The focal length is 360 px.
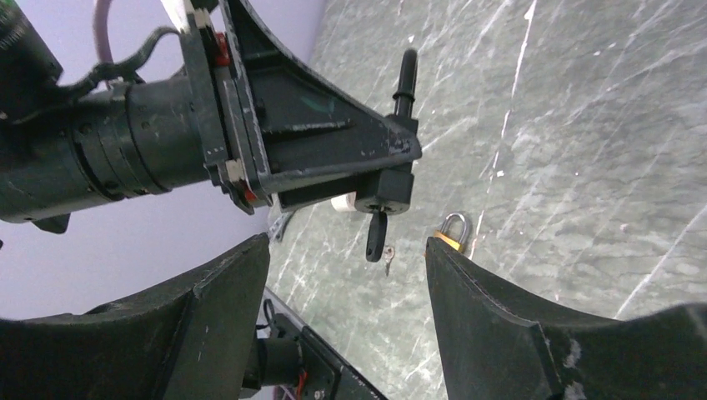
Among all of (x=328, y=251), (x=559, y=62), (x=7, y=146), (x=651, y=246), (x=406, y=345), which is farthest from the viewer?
(x=328, y=251)

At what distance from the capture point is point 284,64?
0.17 metres

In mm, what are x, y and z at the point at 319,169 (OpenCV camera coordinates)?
(-18, -13, 163)

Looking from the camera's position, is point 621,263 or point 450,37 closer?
point 621,263

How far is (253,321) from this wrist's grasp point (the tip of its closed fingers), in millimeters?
46

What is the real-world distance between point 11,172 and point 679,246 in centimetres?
36.3

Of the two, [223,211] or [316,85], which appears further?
[223,211]

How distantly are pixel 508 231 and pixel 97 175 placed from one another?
0.30m

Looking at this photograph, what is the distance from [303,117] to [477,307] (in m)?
0.12

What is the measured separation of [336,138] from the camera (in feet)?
0.58

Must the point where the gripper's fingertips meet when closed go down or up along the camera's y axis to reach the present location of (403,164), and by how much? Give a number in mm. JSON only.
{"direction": "up", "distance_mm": 36}

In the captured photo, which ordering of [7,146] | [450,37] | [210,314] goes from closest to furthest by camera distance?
[210,314] < [7,146] < [450,37]

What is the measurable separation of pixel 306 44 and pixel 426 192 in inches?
20.92

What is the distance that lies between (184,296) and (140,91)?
136 mm

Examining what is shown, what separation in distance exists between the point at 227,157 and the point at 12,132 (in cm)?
9.7

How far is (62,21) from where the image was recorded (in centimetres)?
55.0

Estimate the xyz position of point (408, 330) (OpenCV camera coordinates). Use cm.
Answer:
(5.1, 14.0, 38.2)

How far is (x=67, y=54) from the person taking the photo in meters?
0.56

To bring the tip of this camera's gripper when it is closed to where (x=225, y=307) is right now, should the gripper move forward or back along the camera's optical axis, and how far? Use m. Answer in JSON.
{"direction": "back", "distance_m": 0.050}

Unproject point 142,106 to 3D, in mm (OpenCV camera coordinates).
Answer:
(-103, -43, 169)

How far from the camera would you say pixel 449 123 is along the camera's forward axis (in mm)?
402

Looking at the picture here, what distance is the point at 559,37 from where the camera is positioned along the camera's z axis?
320 millimetres

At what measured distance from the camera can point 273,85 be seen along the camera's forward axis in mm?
174

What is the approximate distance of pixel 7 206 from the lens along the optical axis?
0.546ft

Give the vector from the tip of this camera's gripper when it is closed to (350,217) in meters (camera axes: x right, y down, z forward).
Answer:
(-0.008, 0.009, 0.365)

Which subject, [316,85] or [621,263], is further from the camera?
[621,263]

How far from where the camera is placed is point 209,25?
0.17m
